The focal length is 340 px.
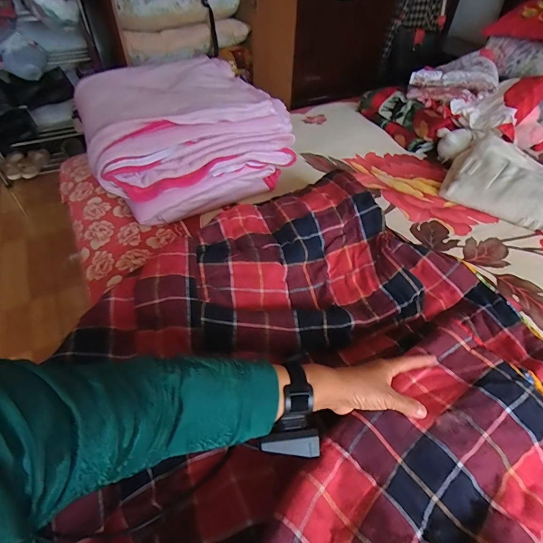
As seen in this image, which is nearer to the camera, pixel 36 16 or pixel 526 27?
pixel 526 27

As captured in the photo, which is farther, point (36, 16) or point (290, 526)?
point (36, 16)

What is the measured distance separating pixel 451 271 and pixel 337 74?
145.0 centimetres

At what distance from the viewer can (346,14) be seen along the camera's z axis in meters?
1.569

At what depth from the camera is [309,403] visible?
390 mm

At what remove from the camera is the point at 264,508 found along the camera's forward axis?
0.397 metres

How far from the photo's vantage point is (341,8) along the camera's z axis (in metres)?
1.541

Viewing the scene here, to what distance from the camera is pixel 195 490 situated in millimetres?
422

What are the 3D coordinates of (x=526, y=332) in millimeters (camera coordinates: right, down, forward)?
(431, 103, 574)

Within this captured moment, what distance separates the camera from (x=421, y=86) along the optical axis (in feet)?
3.701

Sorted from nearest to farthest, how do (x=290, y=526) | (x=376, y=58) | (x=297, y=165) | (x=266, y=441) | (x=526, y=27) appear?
(x=290, y=526) → (x=266, y=441) → (x=297, y=165) → (x=526, y=27) → (x=376, y=58)

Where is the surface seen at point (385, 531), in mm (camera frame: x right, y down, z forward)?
(116, 264, 344)

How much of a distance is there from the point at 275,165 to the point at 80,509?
75.0cm

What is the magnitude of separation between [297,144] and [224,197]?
35.6 cm

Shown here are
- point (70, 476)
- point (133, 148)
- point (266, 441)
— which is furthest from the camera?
point (133, 148)

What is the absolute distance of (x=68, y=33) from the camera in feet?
4.536

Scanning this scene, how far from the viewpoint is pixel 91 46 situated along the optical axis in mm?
1461

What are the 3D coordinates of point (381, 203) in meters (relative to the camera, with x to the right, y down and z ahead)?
(0.285, -0.176, 0.879)

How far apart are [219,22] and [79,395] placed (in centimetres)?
158.8

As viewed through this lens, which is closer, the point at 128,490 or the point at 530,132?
the point at 128,490

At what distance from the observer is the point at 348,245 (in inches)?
25.36

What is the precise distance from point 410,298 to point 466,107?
0.812 metres

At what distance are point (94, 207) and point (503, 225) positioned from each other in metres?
1.023
